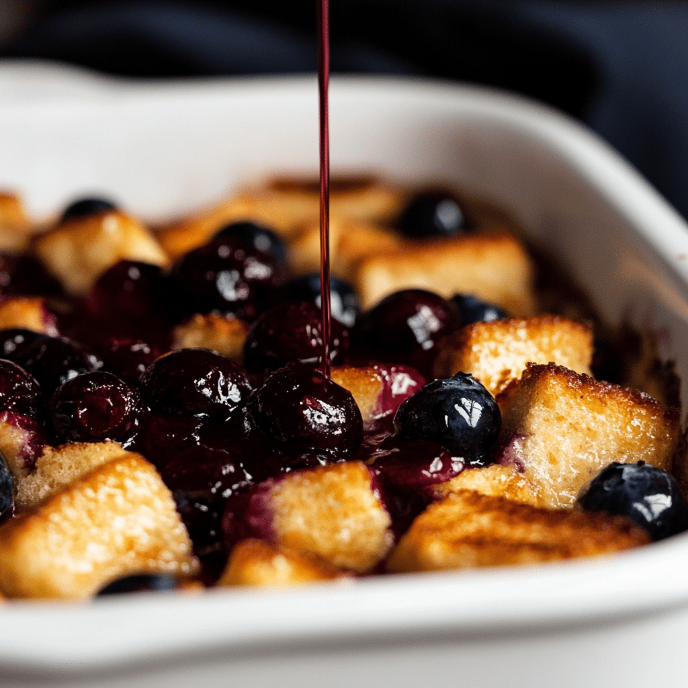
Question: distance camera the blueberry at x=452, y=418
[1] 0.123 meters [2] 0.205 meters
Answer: 2

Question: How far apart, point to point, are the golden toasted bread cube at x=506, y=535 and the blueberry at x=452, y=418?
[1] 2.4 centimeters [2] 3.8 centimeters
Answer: 1

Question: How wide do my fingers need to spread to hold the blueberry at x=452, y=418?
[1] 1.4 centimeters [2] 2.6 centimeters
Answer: 1

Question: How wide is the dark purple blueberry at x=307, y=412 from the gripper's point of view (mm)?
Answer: 16 millimeters

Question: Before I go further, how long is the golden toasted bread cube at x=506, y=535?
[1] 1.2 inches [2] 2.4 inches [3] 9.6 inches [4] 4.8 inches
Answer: 1

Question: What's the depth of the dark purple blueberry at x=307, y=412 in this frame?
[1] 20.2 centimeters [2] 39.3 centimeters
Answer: 1

